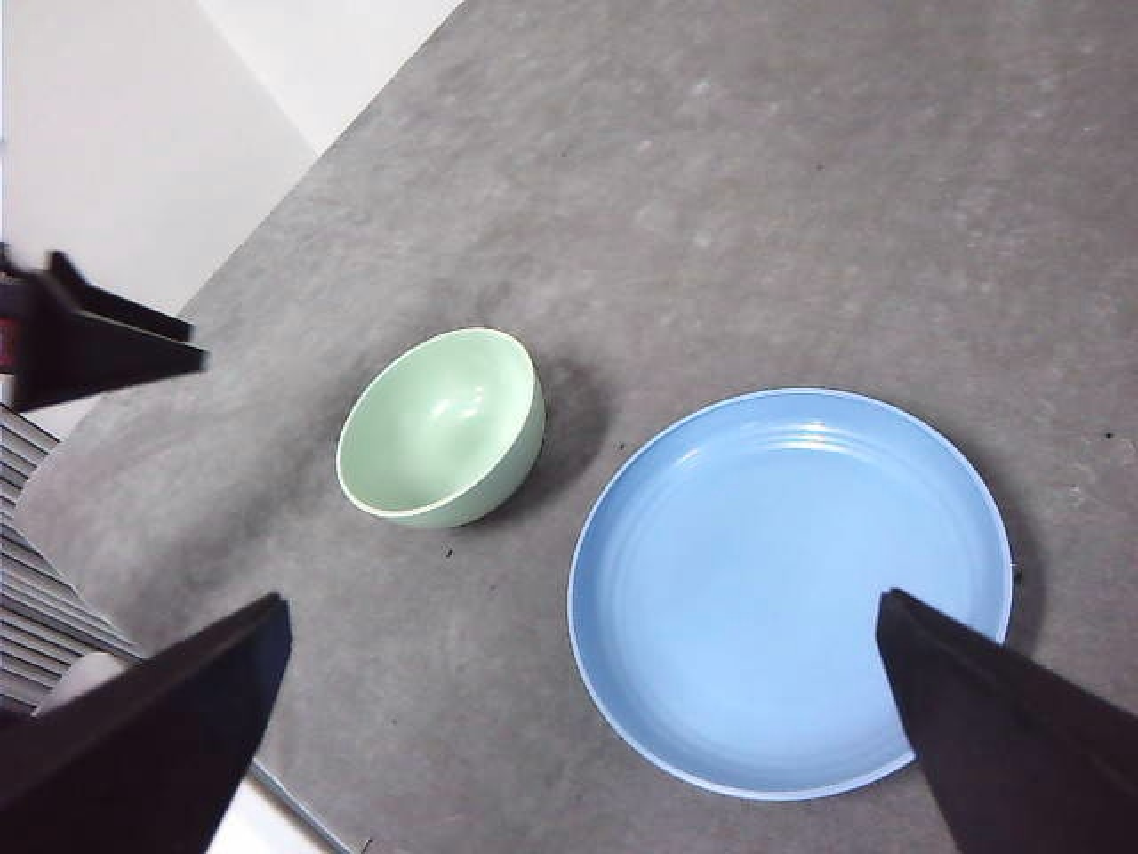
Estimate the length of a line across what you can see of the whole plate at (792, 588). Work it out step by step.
Actual size: about 19.5 cm
Edges: (653, 762), (915, 418)
Apparent size = sqrt((915 - 653)^2 + (762 - 418)^2) = 432 px
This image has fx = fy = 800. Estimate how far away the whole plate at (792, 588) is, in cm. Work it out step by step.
Distance = focal length * actual size / apparent size = 800 * 19.5 / 432 = 36.1 cm
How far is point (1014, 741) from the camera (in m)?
0.09
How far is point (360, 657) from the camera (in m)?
0.46
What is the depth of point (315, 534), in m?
0.54
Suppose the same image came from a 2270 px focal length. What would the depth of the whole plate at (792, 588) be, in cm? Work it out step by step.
Distance = focal length * actual size / apparent size = 2270 * 19.5 / 432 = 102.5 cm
